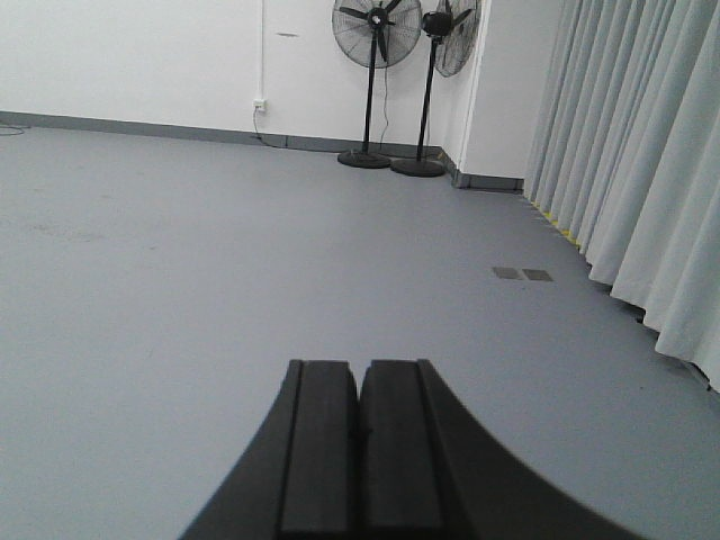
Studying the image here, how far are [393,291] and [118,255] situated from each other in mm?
1146

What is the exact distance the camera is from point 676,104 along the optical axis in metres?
2.01

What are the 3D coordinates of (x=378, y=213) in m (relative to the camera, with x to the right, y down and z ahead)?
(0.095, -0.227, 3.110)

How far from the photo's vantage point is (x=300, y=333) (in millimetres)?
1891

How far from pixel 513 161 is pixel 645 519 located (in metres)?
2.68

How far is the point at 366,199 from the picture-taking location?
10.918 feet

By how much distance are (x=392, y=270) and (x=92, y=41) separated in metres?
3.10

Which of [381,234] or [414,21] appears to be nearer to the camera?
[381,234]

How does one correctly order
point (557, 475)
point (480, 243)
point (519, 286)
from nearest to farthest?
point (557, 475)
point (519, 286)
point (480, 243)

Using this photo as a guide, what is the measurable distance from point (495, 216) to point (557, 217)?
1.091 feet

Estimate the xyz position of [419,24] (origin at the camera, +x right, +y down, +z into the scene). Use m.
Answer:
(0.405, -1.627, 3.982)

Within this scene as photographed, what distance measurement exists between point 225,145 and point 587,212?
2.71m

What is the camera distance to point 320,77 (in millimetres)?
4181

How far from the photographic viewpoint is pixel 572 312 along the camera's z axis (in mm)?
2193

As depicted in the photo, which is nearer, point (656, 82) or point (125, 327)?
point (125, 327)

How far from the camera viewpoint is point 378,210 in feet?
10.34

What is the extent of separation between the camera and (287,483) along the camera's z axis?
94 mm

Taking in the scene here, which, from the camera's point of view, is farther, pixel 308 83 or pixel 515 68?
pixel 308 83

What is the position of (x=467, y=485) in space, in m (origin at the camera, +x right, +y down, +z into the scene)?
(0.016, 0.036, 0.087)

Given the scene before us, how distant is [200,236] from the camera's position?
102.12 inches

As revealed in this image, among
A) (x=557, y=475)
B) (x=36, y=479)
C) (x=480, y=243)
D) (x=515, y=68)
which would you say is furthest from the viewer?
(x=515, y=68)

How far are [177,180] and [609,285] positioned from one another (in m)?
2.43

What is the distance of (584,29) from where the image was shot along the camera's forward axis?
9.539ft
